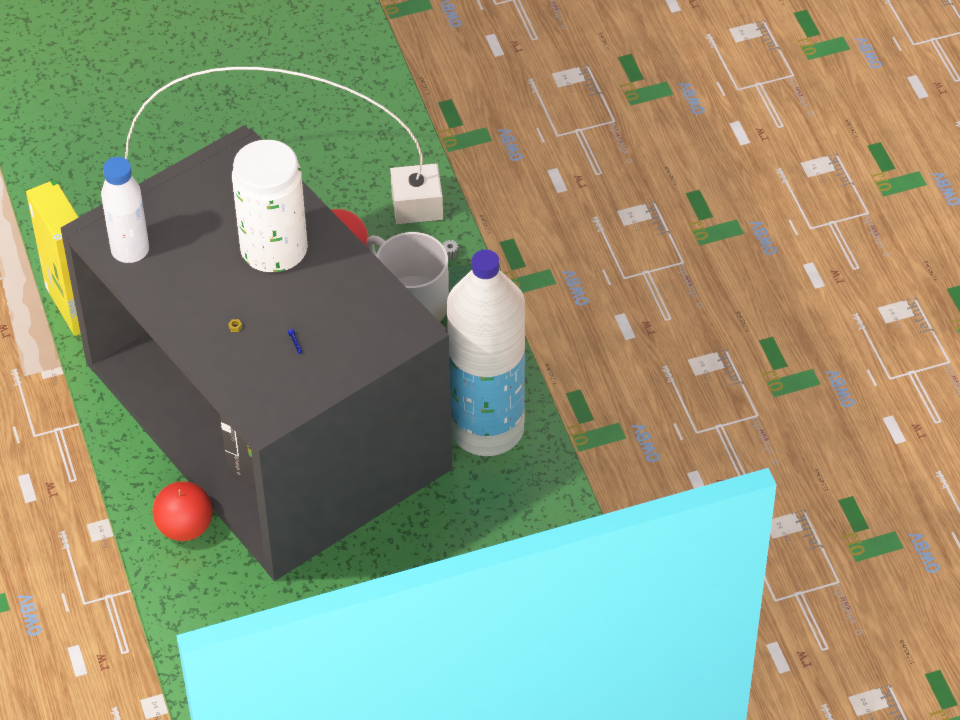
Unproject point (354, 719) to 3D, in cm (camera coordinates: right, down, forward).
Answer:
(-11.9, 34.1, 274.0)

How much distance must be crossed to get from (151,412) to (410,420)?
0.354 m

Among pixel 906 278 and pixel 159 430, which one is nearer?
pixel 159 430

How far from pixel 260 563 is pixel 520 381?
0.364 metres

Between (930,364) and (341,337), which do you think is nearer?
(341,337)

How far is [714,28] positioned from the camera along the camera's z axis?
197.08 inches

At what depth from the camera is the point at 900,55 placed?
4964 millimetres

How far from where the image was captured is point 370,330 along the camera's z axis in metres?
3.196

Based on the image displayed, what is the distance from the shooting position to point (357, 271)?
10.652 ft

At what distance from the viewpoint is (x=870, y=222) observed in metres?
4.737

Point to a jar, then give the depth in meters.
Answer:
(269, 206), 3.149 meters

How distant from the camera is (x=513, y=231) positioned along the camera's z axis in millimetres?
4732

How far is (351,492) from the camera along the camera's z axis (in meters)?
3.280

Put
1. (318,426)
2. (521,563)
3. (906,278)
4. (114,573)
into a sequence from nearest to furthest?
1. (521,563)
2. (318,426)
3. (114,573)
4. (906,278)

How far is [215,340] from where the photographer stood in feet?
10.462

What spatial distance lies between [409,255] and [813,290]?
1.279 m

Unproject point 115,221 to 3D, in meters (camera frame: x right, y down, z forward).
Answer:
(-0.404, -0.153, 3.201)

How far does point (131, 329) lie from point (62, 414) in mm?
1071
